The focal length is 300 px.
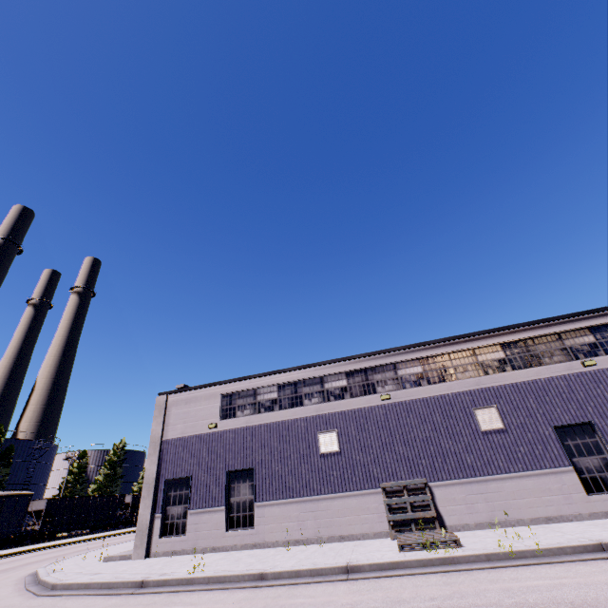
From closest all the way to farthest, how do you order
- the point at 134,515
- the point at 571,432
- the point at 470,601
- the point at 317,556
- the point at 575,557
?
the point at 470,601, the point at 575,557, the point at 317,556, the point at 571,432, the point at 134,515

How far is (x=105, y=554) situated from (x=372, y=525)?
53.8ft

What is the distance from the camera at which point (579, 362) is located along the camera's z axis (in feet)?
45.0

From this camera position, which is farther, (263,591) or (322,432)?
(322,432)

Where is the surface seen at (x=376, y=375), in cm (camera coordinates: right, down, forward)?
(381, 376, 1592)

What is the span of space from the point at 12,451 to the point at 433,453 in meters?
57.0

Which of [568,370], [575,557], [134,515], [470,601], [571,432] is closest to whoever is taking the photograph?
[470,601]

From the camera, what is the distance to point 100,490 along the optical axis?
54.4 m

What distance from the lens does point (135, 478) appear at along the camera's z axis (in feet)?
219

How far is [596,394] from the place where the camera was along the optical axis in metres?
13.0

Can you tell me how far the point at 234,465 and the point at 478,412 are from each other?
474 inches

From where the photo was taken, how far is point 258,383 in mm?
17297

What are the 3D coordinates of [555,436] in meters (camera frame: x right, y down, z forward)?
(10.45, 5.51, 12.65)

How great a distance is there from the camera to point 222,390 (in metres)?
17.7

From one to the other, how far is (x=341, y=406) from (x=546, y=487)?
8.65m

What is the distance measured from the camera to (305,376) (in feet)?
55.0

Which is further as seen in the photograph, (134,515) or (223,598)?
(134,515)

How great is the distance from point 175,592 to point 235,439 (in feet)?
23.0

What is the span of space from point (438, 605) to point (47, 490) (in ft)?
264

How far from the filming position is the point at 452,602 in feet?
20.3

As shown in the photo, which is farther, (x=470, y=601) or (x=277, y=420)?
(x=277, y=420)

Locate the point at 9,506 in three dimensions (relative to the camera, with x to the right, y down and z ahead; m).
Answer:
(-30.64, 21.07, 31.58)

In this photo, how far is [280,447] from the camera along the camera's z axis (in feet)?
50.1
